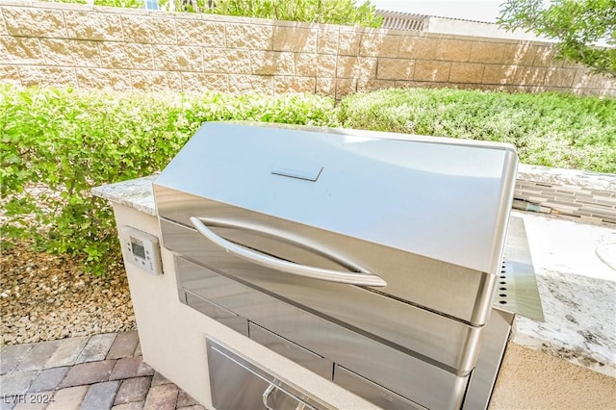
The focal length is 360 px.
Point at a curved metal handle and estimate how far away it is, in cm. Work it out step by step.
Position in the image: (288, 265)
Opposite edges: (192, 222), (386, 284)
Apparent span = sqrt((386 - 192)**2 + (284 - 222)**2) = 204 px
Physical span ~ 51.5 cm
Depth = focal length * physical span / apparent span = 360 * 51.5 / 204 = 90.9 cm
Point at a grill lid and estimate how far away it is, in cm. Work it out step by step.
Position in the image: (359, 186)
Opposite edges: (177, 157), (509, 206)
Apparent span = sqrt((509 - 177)**2 + (206 - 157)**2) = 336 px
Physical span ~ 85.4 cm
Depth = focal length * physical span / apparent span = 360 * 85.4 / 336 = 91.5 cm
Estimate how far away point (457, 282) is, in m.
0.771
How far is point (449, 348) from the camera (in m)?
0.821
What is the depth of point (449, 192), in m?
0.829
